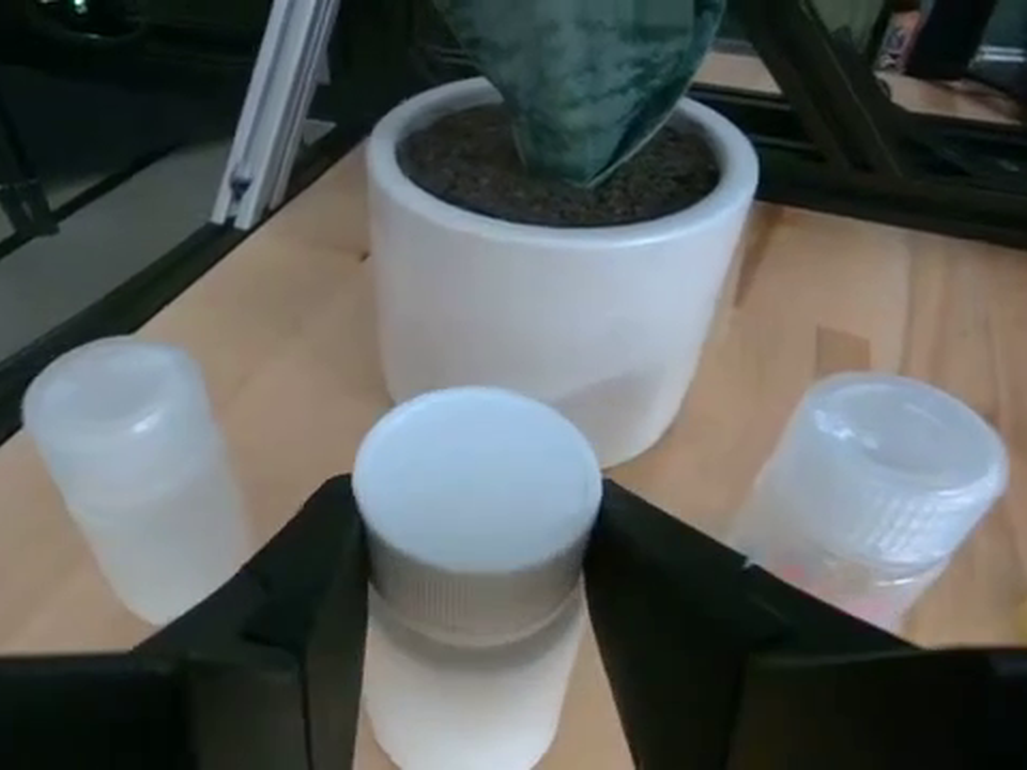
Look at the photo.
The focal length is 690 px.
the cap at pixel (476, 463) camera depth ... 9.6 centimetres
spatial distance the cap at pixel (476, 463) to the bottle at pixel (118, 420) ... 6.7 centimetres
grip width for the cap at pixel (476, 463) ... 3.0 centimetres
